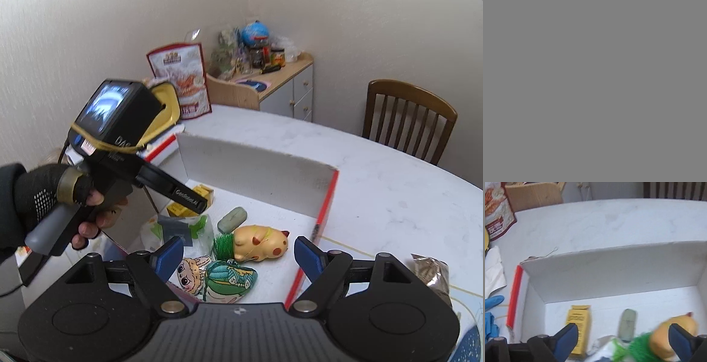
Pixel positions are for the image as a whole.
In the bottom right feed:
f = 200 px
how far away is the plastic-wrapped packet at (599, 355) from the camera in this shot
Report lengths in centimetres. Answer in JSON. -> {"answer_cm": 22.9}
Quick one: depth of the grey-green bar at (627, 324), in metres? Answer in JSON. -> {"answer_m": 0.284}
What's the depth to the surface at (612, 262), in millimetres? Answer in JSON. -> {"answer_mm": 274}
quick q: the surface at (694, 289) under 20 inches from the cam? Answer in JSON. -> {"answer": true}
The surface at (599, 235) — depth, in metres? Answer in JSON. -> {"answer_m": 0.438}
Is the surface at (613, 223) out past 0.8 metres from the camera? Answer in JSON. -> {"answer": false}
